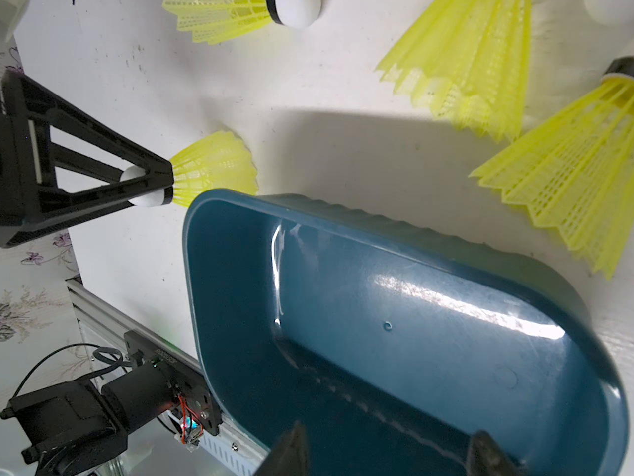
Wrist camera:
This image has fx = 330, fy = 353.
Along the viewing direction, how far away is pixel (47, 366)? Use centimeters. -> 65.5 cm.
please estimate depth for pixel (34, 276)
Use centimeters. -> 62.7 cm.
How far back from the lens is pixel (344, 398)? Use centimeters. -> 24.5 cm.
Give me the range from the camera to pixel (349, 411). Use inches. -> 9.3 in.
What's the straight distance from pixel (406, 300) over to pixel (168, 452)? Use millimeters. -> 526 mm.
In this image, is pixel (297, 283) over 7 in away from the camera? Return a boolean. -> True
